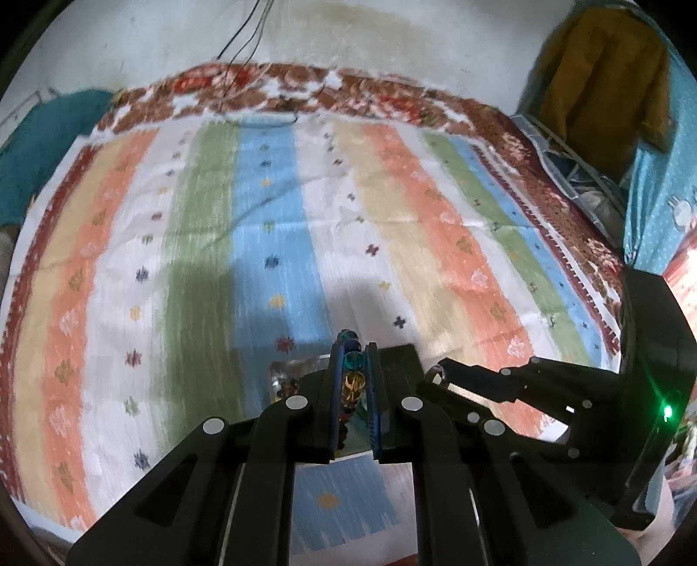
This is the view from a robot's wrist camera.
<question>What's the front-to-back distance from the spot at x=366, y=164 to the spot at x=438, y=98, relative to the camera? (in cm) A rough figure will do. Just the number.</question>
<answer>30</answer>
